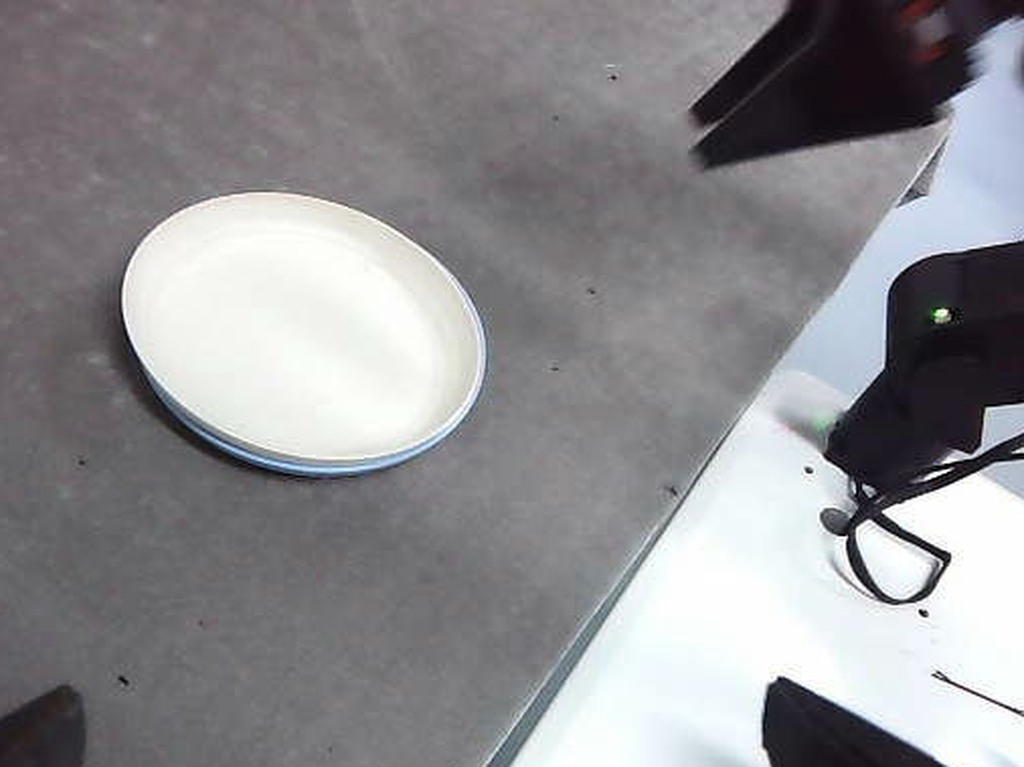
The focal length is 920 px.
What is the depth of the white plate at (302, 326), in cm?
50.3
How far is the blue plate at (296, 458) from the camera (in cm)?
50.6
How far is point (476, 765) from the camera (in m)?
0.431
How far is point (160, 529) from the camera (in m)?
0.464
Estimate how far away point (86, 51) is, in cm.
66.0
